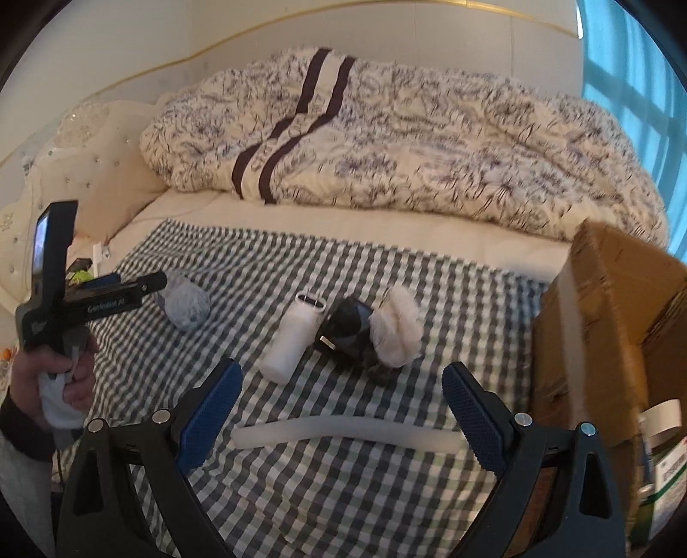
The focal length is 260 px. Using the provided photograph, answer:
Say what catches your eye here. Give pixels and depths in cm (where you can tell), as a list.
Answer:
- bag (186, 302): 30.5 cm
- white bottle (296, 335): 25.7 cm
- cardboard box (609, 326)
- white strip (343, 432): 21.3 cm

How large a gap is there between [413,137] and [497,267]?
36.0cm

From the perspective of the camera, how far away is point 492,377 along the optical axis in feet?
0.73

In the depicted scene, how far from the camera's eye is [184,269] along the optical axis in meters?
0.40

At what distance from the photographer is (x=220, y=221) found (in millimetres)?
514

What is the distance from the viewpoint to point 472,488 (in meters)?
0.16

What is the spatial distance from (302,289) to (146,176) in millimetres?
800

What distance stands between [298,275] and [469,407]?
0.982ft

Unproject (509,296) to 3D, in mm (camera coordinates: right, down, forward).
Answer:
(205, 10, 281)

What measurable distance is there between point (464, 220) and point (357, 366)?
311mm

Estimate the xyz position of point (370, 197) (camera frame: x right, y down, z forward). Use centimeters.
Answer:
(4.8, -15.6, 43.7)

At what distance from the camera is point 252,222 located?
0.49 meters

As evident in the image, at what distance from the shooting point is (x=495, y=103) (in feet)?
1.51

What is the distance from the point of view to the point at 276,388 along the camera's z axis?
25.1cm

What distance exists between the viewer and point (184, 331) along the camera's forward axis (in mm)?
314

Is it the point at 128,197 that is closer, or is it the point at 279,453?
the point at 279,453

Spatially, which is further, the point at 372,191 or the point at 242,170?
the point at 242,170

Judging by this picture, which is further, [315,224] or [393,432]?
[315,224]
